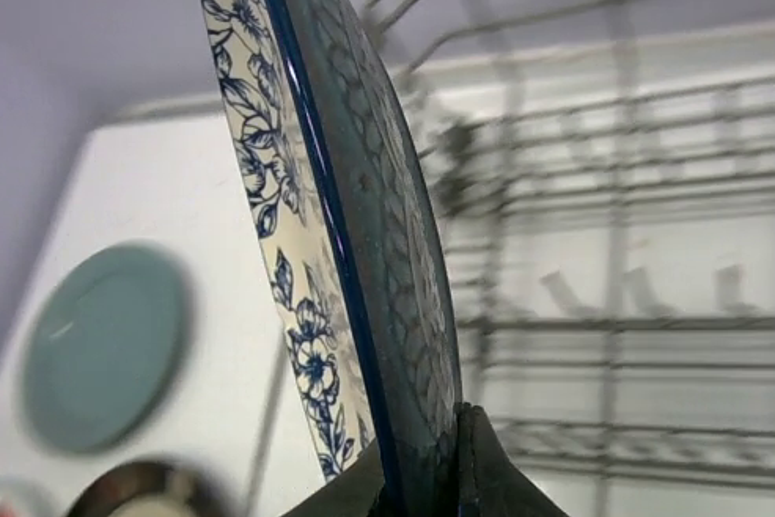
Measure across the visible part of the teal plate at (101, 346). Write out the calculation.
Actual span ≈ 22.1 cm
Edge pixels: (51, 445), (160, 249)
Span in pixels = √((160 − 51)² + (445 − 249)²) = 224 px
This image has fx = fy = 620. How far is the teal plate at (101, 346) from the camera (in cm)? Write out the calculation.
Distance from the camera = focal length × actual span ÷ span in pixels = 620 × 22.1 ÷ 224 = 61.2 cm
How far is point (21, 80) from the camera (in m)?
0.726
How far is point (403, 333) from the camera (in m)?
0.101
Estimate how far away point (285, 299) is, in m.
0.185
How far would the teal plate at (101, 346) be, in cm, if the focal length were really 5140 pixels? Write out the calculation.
Distance from the camera = focal length × actual span ÷ span in pixels = 5140 × 22.1 ÷ 224 = 507.1 cm
